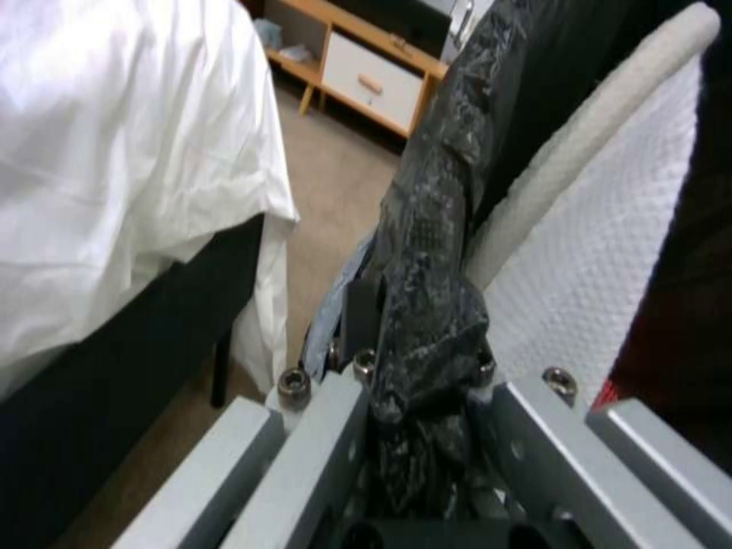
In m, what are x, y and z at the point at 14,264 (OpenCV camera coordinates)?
(-0.211, -0.003, 0.221)

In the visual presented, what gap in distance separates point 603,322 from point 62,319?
30.7 centimetres

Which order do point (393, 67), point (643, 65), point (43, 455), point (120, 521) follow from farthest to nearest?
1. point (393, 67)
2. point (120, 521)
3. point (43, 455)
4. point (643, 65)

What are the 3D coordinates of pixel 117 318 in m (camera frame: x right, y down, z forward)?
(-0.226, 0.032, 0.334)

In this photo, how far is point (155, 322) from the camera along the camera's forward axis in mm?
390

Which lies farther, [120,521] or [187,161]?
[120,521]

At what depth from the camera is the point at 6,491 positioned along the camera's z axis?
280mm

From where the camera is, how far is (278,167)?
0.456m

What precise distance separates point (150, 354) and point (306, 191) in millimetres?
990

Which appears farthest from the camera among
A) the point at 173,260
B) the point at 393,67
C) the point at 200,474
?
the point at 393,67

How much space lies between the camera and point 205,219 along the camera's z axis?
38.7cm

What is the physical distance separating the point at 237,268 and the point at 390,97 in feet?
4.229

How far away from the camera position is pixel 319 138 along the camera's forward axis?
1715 mm

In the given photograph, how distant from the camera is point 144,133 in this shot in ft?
0.976

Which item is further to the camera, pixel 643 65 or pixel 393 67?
pixel 393 67

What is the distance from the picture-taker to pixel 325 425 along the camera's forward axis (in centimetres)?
7.4

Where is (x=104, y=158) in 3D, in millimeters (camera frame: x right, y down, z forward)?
(-188, -61, 264)

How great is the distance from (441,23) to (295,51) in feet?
2.320

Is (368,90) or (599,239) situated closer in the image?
(599,239)

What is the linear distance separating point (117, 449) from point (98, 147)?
0.265 meters

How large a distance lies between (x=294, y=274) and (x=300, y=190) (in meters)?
0.395

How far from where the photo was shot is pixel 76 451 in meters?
0.339

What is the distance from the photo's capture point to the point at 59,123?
0.234 metres
